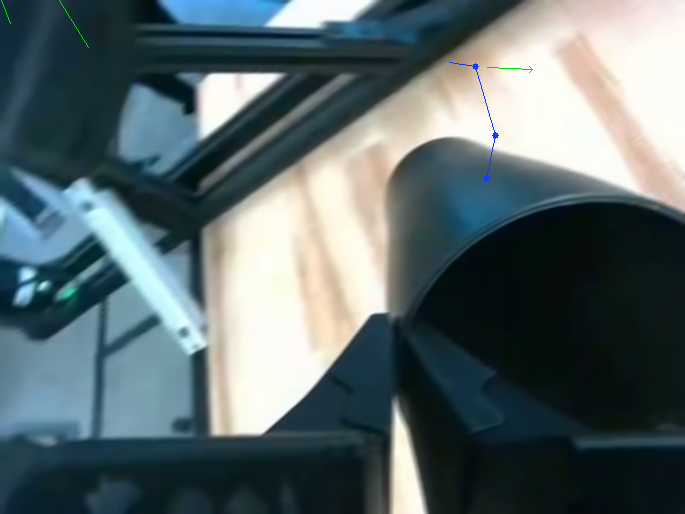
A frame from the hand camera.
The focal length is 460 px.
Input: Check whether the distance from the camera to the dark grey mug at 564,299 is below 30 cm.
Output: Yes.
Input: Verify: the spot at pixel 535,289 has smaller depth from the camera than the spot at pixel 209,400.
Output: Yes.
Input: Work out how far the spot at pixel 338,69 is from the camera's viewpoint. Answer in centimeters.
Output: 29.8 cm.
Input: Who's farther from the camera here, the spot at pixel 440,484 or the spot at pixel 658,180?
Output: The spot at pixel 658,180.
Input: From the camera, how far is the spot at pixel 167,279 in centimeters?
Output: 36.0 cm.
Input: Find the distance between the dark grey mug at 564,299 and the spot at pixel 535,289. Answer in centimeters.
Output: 0.9 cm.
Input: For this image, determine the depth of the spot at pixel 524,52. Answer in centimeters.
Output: 26.3 cm.
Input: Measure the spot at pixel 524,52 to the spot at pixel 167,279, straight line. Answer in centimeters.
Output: 29.0 cm.
